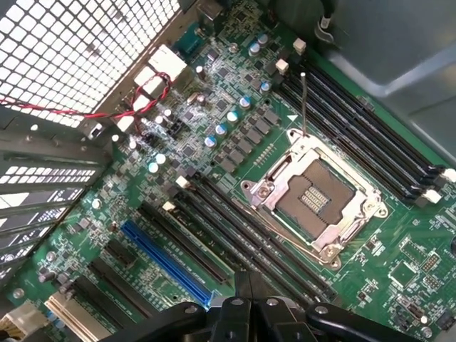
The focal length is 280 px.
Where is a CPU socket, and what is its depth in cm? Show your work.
Location: (312, 199)
Edges: (274, 165), (354, 236)
Size in pixels = √((354 - 274)² + (236 - 165)²) = 107 px
Actual size ≈ 8.3 cm
Depth = focal length · actual size / size in pixels = 280 · 8.3 / 107 = 21.7 cm
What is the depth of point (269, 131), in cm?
22.8
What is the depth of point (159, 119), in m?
0.219
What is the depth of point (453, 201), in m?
0.221
